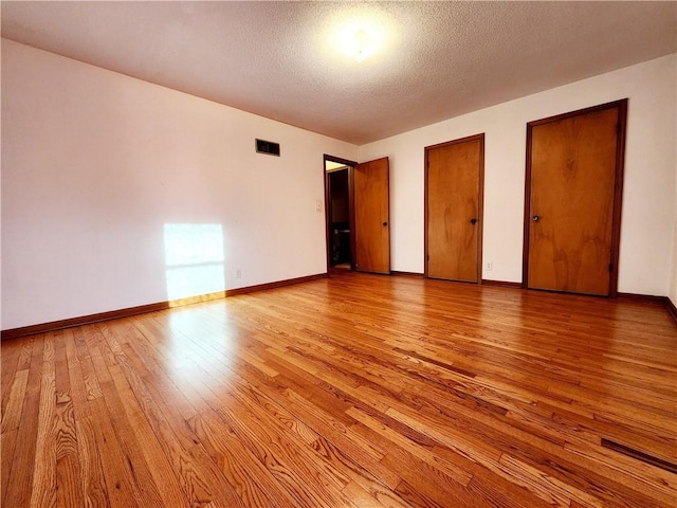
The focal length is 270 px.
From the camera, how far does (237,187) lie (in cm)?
369

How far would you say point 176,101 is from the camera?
10.3 ft

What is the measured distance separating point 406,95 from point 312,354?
322 cm

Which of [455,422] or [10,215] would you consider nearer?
[455,422]

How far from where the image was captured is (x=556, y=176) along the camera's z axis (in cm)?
331

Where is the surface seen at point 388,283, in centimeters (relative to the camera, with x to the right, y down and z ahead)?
(79, 46, 428)

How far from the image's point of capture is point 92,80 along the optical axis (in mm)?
2625

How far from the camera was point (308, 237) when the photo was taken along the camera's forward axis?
15.2 feet

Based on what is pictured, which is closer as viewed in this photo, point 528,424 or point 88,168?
point 528,424

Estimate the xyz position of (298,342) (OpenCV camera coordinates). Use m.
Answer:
(-0.30, 0.67, 2.06)

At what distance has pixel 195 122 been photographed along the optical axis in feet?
10.7

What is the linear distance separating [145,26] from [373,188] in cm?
374

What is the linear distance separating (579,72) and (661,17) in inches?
31.0

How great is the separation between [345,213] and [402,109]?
3.83 metres

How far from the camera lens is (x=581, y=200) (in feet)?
10.4

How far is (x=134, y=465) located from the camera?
1006 mm

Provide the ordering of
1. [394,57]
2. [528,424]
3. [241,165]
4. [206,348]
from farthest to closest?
[241,165] > [394,57] > [206,348] > [528,424]

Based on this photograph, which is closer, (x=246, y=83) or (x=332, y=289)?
(x=246, y=83)

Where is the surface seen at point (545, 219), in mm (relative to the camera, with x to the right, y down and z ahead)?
(2604, -433, 3410)

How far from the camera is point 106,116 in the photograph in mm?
2697

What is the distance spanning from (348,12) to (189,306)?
10.8 ft

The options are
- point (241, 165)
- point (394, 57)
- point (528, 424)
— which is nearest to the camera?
point (528, 424)

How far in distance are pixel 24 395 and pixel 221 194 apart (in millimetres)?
2590
